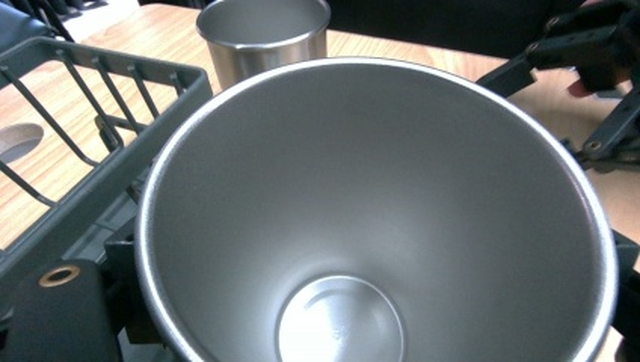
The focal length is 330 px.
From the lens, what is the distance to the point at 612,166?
163 millimetres

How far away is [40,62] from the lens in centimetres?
14.2

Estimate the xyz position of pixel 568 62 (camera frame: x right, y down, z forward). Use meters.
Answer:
(0.158, -0.076, 0.207)

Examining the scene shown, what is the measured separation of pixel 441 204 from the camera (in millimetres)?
96

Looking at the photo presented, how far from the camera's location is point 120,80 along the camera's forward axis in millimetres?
306

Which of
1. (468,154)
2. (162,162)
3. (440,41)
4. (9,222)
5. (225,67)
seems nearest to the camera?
(162,162)

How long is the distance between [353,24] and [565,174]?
4.075ft

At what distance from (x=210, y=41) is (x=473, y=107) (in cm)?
14.9

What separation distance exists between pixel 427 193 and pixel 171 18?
405 mm

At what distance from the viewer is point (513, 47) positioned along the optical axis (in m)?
0.943

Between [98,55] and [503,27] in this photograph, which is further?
[503,27]

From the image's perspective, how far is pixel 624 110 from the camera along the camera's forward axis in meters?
0.163

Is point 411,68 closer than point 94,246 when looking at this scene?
Yes

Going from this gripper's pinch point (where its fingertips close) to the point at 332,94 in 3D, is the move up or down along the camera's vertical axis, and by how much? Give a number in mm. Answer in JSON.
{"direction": "up", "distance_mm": 31}

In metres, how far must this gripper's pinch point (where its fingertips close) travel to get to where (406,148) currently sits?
0.029

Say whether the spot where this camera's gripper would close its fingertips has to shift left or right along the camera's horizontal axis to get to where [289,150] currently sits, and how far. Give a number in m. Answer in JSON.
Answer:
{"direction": "left", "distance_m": 0.018}

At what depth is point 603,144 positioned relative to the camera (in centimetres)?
15.9

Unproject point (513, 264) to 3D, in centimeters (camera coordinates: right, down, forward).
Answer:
(4.5, 2.0, 7.6)

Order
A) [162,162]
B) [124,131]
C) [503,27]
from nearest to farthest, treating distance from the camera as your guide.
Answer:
1. [162,162]
2. [124,131]
3. [503,27]

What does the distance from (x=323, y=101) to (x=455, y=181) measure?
0.140 feet

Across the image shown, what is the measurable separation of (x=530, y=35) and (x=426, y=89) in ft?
3.484

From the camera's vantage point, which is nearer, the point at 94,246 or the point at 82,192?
the point at 82,192

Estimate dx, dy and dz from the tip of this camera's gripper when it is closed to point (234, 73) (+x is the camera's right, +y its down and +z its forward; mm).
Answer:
(-58, -69, 72)

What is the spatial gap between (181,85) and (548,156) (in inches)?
4.79

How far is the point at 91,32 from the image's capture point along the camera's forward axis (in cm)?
173.2

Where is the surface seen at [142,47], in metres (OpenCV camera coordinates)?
(-0.188, -0.142, 0.344)

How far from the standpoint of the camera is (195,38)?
353 mm
